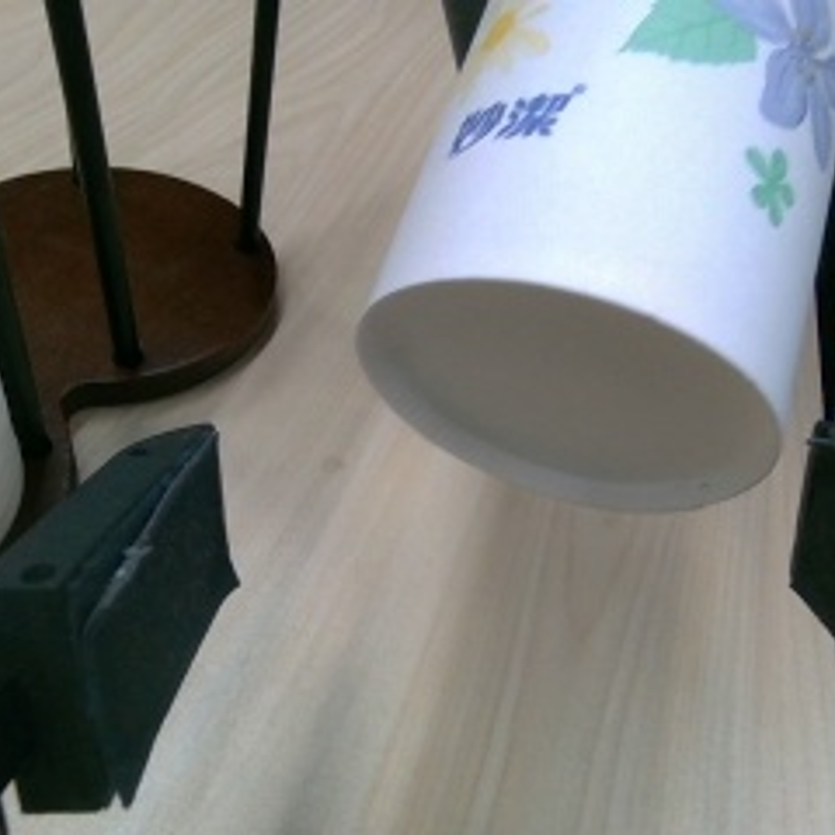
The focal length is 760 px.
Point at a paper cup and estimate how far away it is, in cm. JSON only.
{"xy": [582, 321], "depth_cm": 7.7}
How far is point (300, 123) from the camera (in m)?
0.340
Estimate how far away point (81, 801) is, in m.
0.068
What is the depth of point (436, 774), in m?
0.166
